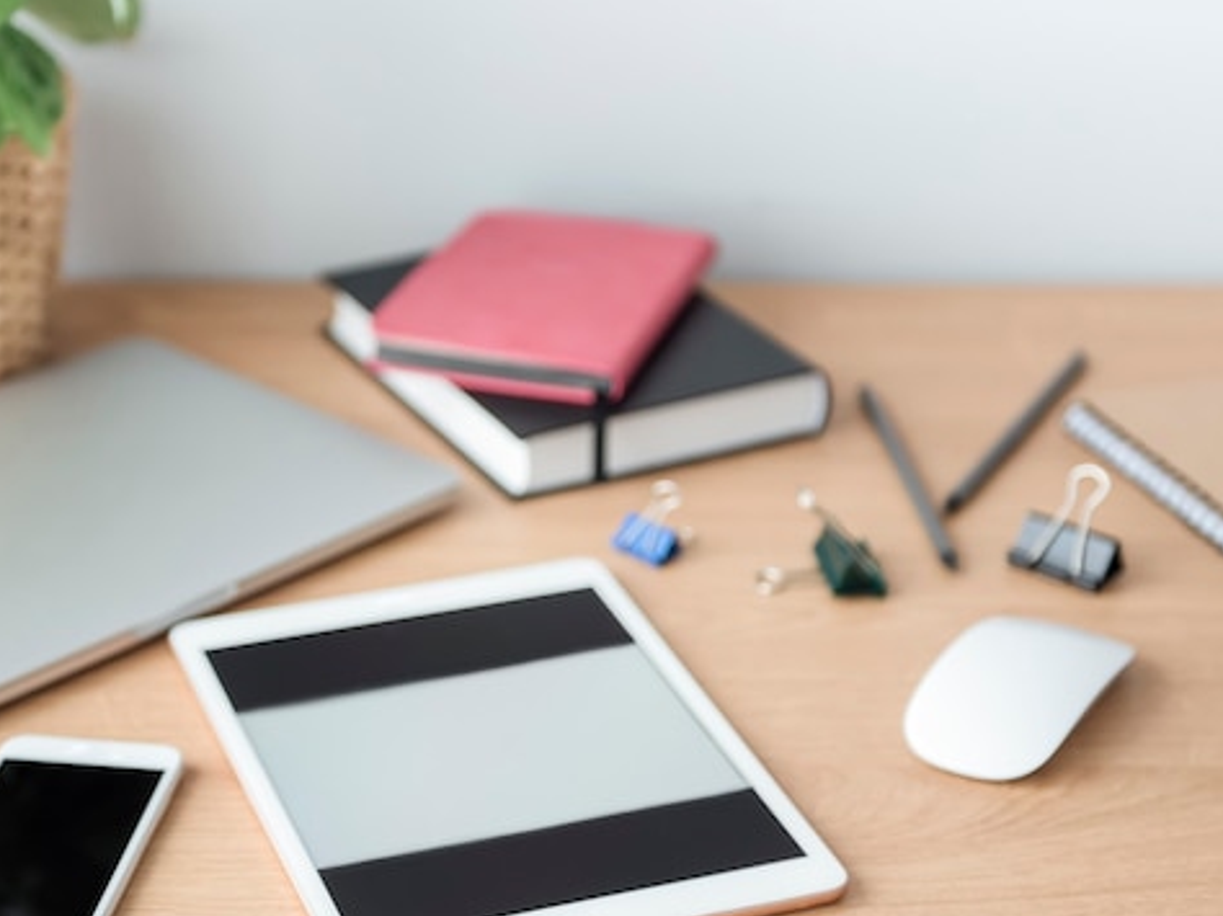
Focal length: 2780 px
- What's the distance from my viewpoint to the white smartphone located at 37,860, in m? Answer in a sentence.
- The camera is separated from the white smartphone located at 37,860 by 0.940 m.
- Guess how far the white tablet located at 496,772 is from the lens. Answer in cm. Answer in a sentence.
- The white tablet located at 496,772 lies at roughly 97.4 cm from the camera.
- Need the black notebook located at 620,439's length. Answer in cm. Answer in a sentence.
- End to end, the black notebook located at 620,439 spans about 21.0 cm.
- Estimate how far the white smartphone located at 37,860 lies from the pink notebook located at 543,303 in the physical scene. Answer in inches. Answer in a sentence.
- The pink notebook located at 543,303 and the white smartphone located at 37,860 are 14.4 in apart.
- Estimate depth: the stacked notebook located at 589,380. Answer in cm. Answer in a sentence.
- Looking through the camera, the stacked notebook located at 589,380 is about 113.7 cm away.
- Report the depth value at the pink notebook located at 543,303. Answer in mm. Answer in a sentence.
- The range from the camera to the pink notebook located at 543,303 is 1186 mm.
